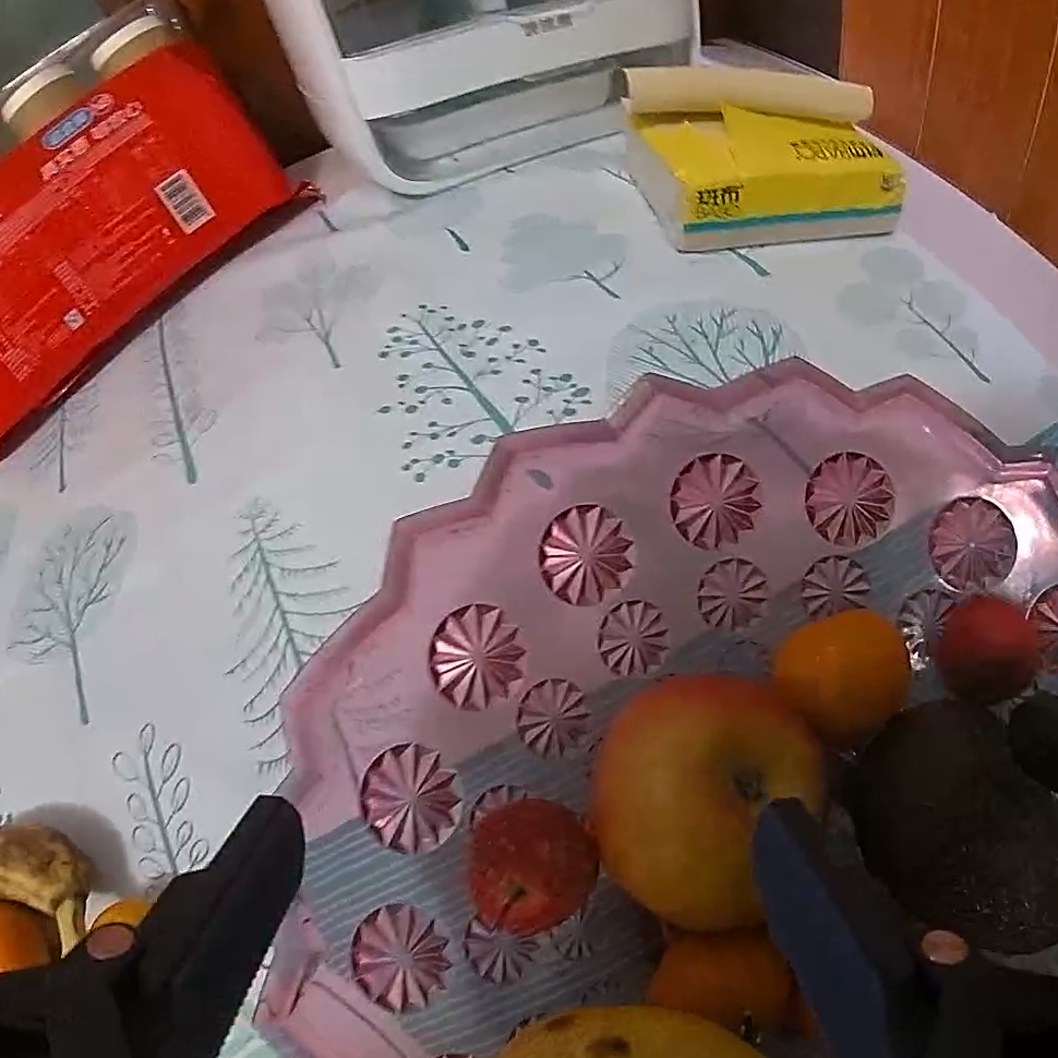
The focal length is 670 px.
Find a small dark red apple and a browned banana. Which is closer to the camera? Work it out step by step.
Small dark red apple: at (532, 865), depth ~ 15.1 cm
Browned banana: at (1, 874), depth ~ 19.4 cm
Depths: 15.1 < 19.4
Closer to the camera: small dark red apple
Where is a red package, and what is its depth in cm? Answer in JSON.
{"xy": [67, 219], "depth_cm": 27.7}
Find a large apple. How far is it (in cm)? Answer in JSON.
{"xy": [705, 797], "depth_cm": 14.2}
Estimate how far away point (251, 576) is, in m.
0.263
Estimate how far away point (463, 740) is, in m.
0.181
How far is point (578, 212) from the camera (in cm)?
32.8
